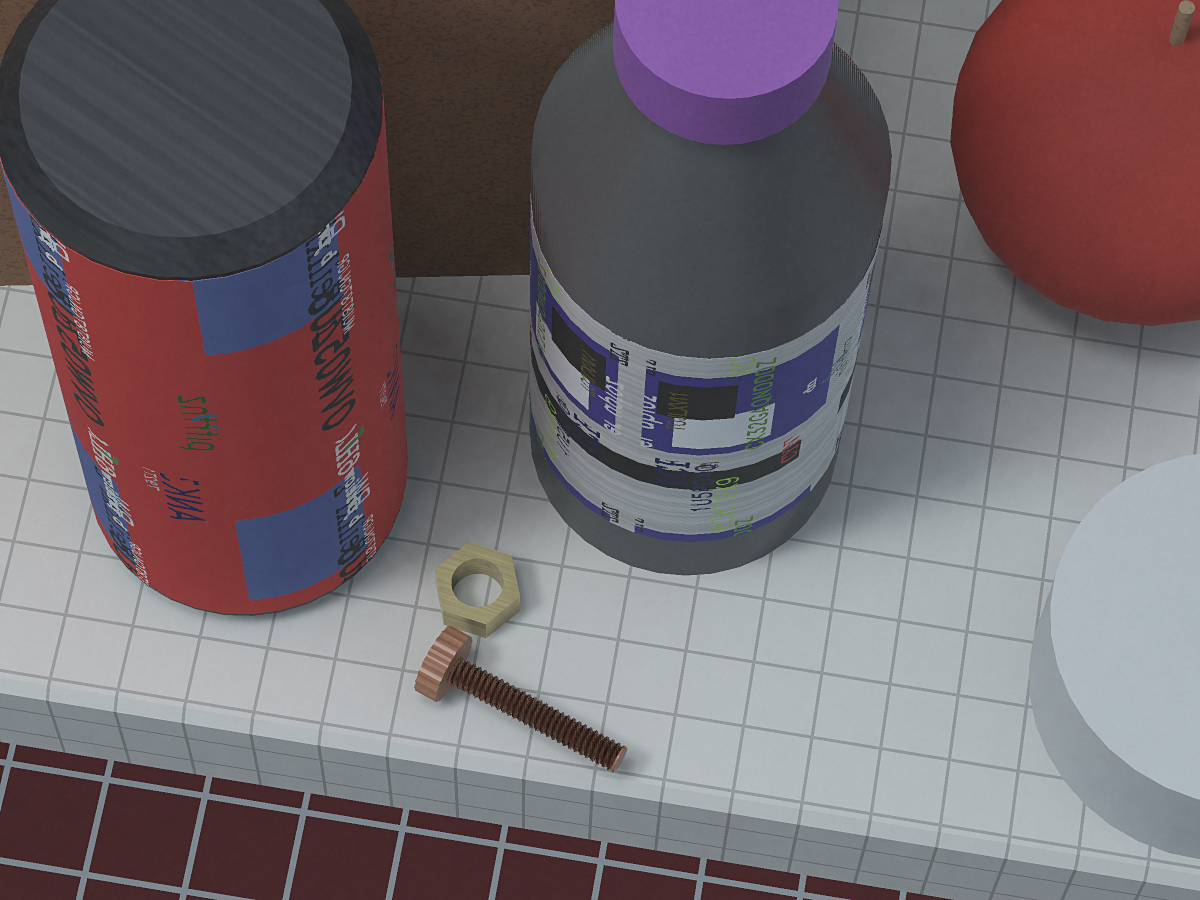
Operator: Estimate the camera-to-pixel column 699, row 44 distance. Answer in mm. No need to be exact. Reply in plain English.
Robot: Depth: 510 millimetres.
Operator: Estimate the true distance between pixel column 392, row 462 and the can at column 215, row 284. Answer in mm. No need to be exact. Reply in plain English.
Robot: Best guess: 103 millimetres.
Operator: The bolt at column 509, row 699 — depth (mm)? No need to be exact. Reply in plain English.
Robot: 617 millimetres from the camera.
